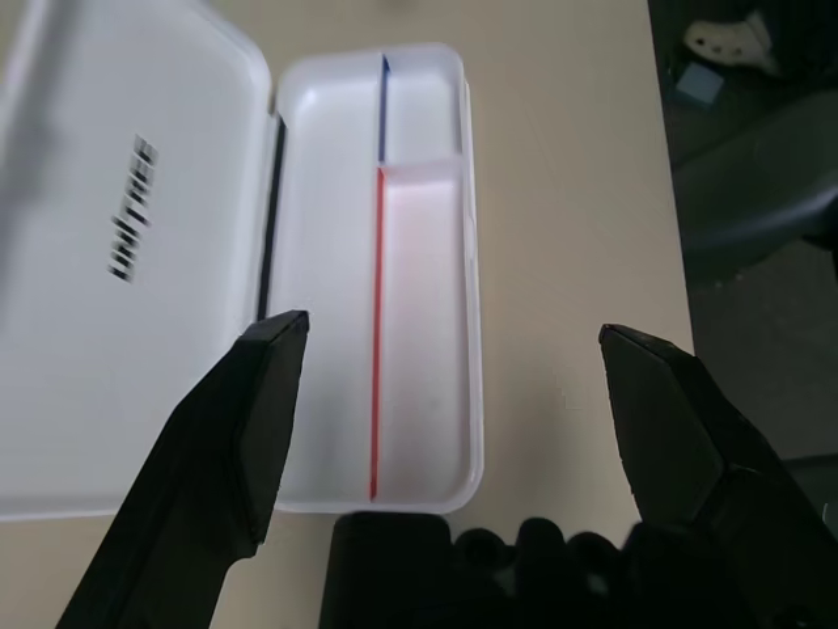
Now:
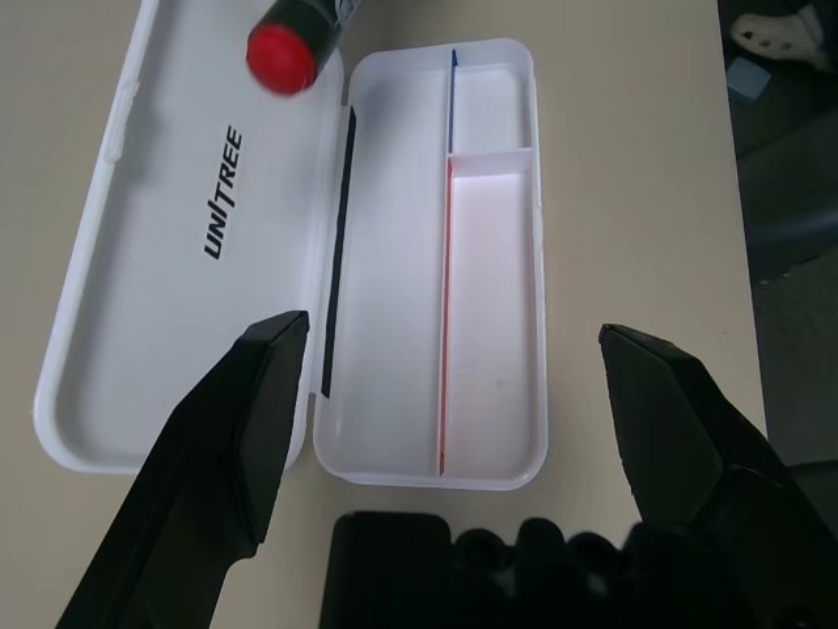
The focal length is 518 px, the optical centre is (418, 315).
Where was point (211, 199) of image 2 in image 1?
[117, 216]
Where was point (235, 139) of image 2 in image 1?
[144, 151]
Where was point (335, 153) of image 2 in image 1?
[263, 165]
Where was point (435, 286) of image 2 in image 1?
[367, 302]
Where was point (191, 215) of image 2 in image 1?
[94, 233]
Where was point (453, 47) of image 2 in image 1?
[384, 53]
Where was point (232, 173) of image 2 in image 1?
[142, 188]
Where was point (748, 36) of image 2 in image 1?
[700, 42]
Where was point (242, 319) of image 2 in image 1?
[161, 344]
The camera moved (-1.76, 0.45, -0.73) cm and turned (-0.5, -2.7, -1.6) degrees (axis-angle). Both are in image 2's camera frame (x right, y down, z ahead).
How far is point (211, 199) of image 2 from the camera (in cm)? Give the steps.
Same point in image 1: (117, 216)
Lens distortion: small
Corrected for the turn = (117, 216) rotated by (0.5, 2.7, 1.6) degrees = (151, 206)
Disparity in x = 151 - 211 = -60 px
Pixels from centre = 151 - 418 = -267 px
Depth = (focal length * move right - pixels from centre * move ahead) / disparity = (518 * (-1.76) - (-267) * (-0.73)) / (-60) = (-911.68 - 194.91) / (-60) = -1106.59 / (-60) = 18.4 cm
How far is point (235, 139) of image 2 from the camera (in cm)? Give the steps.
Same point in image 1: (144, 151)
Lens distortion: small
Corrected for the turn = (144, 151) rotated by (0.5, 2.7, 1.6) degrees = (178, 143)
Disparity in x = 178 - 235 = -57 px
Pixels from centre = 178 - 418 = -240 px
Depth = (focal length * move right - pixels from centre * move ahead) / disparity = (518 * (-1.76) - (-240) * (-0.73)) / (-57) = (-911.68 - 175.2) / (-57) = -1086.88 / (-57) = 19.1 cm
